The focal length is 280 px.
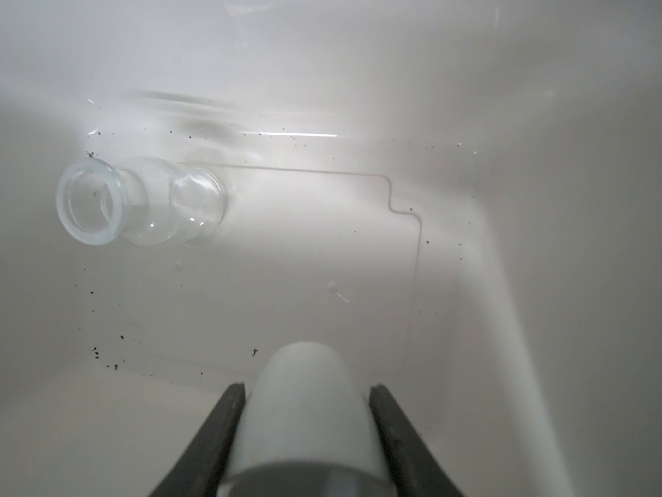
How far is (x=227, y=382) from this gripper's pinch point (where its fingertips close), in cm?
13.2

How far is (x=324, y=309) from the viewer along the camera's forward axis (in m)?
0.184

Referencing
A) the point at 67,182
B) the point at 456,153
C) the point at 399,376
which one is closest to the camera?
the point at 67,182

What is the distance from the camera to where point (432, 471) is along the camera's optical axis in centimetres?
6.6

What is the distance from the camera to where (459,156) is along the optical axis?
0.163 meters

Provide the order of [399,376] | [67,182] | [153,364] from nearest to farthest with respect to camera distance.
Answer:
[67,182]
[399,376]
[153,364]

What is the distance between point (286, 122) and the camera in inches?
6.49

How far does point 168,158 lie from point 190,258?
2.61 inches

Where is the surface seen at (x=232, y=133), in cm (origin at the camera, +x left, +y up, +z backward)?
(6.3, 6.9, -17.2)

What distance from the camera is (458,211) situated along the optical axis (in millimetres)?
167

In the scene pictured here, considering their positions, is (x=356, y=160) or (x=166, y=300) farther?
(x=166, y=300)

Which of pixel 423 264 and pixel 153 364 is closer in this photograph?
pixel 423 264

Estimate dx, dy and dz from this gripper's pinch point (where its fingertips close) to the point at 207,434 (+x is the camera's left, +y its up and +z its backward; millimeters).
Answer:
(22, 5, 27)

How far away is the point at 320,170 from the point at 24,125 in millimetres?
180

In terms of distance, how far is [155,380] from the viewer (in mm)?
208

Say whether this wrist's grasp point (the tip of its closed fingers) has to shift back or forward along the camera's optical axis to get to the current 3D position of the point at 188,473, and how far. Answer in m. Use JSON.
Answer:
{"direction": "back", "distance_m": 0.037}

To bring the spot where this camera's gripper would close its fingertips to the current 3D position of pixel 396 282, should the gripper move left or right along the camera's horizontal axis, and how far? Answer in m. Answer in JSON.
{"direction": "right", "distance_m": 0.048}

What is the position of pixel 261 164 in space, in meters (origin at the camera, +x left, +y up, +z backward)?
(0.046, 0.051, -0.175)

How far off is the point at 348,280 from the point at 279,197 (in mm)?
66

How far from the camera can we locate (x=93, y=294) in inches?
8.05

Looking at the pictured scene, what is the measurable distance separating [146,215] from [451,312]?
0.569 feet

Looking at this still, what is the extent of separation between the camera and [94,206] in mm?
109

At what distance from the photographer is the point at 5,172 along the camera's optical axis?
5.85 inches

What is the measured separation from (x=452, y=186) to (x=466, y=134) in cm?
2.8

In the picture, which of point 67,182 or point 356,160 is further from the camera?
point 356,160

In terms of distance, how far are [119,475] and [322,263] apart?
0.176 metres

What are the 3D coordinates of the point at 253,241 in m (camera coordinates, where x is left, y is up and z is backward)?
(0.053, 0.004, -0.183)
